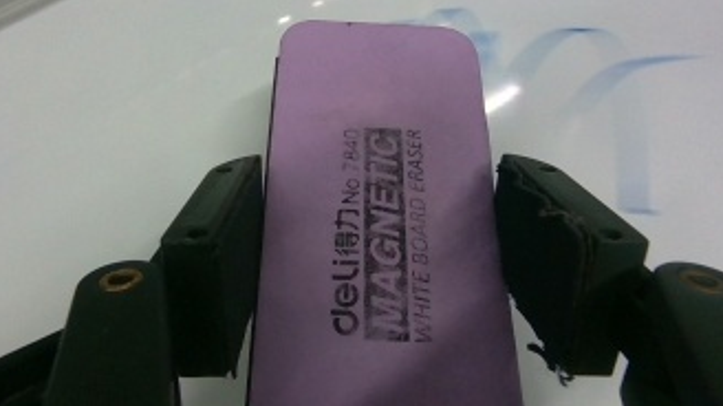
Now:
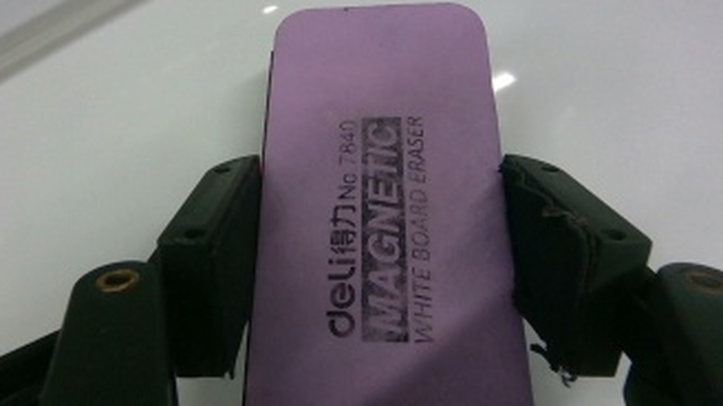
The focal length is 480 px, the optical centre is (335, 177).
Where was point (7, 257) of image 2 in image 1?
[154, 87]
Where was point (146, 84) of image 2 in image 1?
out of view
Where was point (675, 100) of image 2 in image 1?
out of view
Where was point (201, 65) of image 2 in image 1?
out of view
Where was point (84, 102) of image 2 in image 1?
out of view
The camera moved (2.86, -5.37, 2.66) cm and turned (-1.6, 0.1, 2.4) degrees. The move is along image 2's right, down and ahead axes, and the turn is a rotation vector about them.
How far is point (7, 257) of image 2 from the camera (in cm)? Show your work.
In image 1: (154, 87)
Lens distortion: small
Without the rotation = (154, 87) rotated by (1.6, -0.1, -2.4) degrees = (148, 81)
Disparity in y = 81 − 257 = -176 px
Pixels from centre = 81 − 177 = -96 px
Depth = (focal length × move down − pixels from centre × move ahead) ÷ disparity = (480 × (-5.37) − (-96) × 2.66) ÷ (-176) = (-2577.6 − (-255.36)) ÷ (-176) = -2322.24 ÷ (-176) = 13.2 cm
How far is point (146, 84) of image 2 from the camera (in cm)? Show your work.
In image 1: out of view, so can't triangulate
Depth ≈ 14.9 cm
